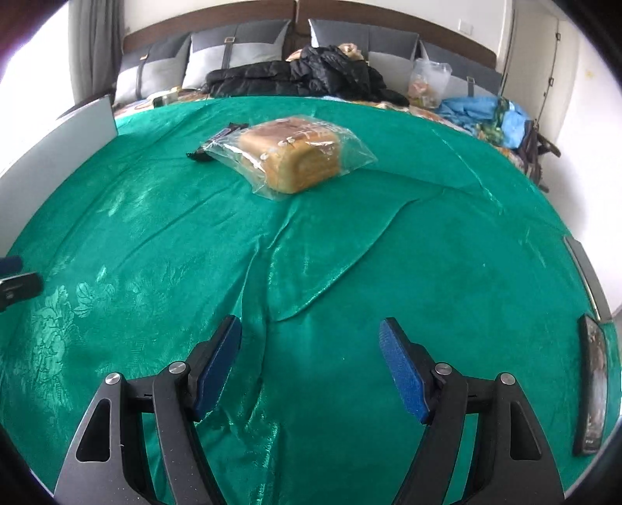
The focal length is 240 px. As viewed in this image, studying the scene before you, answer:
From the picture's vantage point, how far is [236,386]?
0.101 meters

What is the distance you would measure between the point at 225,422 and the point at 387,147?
342 mm

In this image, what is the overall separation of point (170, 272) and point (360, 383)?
0.440 ft

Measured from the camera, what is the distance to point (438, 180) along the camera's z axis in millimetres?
247

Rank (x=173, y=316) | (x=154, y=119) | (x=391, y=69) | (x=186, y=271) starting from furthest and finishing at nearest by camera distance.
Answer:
(x=391, y=69) → (x=154, y=119) → (x=186, y=271) → (x=173, y=316)

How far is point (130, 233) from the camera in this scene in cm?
16.3

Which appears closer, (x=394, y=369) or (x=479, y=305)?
(x=394, y=369)

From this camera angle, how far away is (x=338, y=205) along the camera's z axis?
19.5 cm

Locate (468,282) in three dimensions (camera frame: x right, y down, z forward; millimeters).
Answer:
(121, 19, 151)

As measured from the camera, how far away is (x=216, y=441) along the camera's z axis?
8.2 centimetres

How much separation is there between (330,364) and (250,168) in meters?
0.153

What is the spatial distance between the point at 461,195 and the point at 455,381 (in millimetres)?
241

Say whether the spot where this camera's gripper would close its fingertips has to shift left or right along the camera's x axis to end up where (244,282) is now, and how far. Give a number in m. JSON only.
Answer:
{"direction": "left", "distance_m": 0.039}

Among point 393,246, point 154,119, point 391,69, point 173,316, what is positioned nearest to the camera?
point 173,316

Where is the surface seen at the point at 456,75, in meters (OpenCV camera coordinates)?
(0.790, -0.960, 0.807)

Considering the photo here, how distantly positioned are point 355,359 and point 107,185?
32.5 cm

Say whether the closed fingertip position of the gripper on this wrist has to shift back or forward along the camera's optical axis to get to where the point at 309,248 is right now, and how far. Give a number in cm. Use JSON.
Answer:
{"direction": "forward", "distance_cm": 3.3}

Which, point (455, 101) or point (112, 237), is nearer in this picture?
point (112, 237)

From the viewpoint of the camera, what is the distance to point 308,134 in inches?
6.94

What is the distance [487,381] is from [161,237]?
0.215 meters

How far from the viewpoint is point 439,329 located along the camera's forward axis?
0.127 meters

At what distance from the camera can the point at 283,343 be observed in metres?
0.118

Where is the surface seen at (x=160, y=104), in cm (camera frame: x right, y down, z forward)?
(-62.8, -65.5, 72.9)

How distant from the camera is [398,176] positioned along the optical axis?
239mm

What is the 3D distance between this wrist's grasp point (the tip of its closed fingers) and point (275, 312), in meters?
0.020

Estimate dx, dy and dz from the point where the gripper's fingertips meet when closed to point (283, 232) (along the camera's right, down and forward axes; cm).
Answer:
(-1.8, -5.4, 4.1)

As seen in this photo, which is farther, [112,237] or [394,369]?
[112,237]
